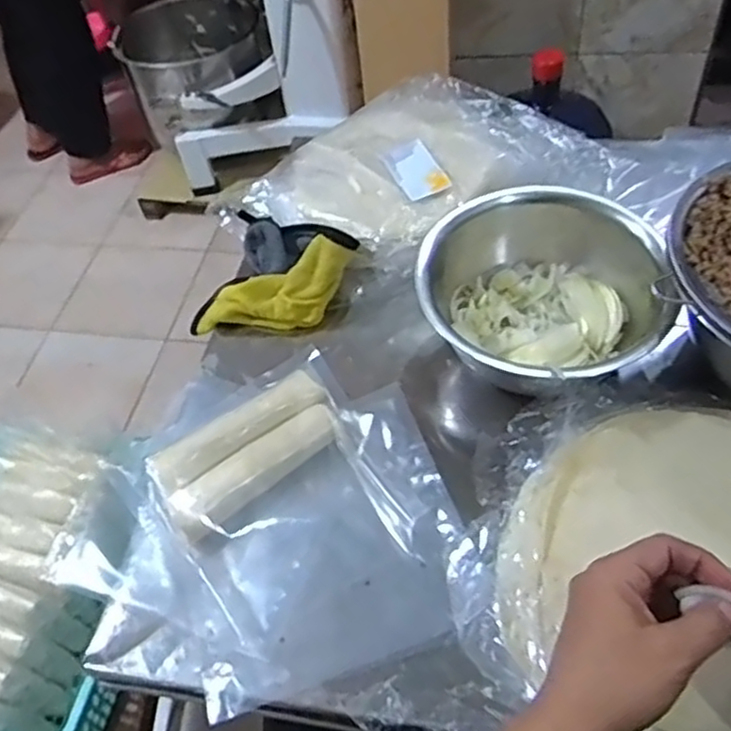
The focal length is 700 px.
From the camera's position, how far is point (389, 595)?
48.1 cm

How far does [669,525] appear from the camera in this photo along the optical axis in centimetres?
47.6

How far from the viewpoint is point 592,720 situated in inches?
12.70

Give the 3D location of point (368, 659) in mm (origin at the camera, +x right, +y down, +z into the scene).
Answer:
(2, 191, 456)

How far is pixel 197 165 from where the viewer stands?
1.747 meters

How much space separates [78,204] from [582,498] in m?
1.758

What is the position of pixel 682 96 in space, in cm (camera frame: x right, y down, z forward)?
(64.6, -54.9, 143.5)

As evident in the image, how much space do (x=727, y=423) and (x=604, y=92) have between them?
3.725ft

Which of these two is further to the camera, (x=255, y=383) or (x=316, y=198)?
(x=316, y=198)

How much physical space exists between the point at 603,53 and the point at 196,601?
4.406 ft

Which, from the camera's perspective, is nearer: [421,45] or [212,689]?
[212,689]

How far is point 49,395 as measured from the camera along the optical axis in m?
1.452

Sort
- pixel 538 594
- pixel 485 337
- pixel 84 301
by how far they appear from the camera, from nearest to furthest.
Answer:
pixel 538 594 < pixel 485 337 < pixel 84 301

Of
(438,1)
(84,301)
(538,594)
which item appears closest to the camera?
(538,594)

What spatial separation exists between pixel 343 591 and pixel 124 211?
1630mm

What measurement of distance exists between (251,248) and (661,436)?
404mm

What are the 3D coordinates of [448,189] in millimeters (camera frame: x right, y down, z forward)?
(79, -165, 663)

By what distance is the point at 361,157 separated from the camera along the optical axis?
28.07 inches

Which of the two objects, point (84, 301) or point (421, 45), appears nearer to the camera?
point (421, 45)

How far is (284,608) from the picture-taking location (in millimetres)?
479

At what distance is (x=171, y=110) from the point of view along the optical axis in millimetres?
1673

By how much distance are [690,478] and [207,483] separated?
0.340 metres

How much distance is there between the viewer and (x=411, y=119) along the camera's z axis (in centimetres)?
74.7
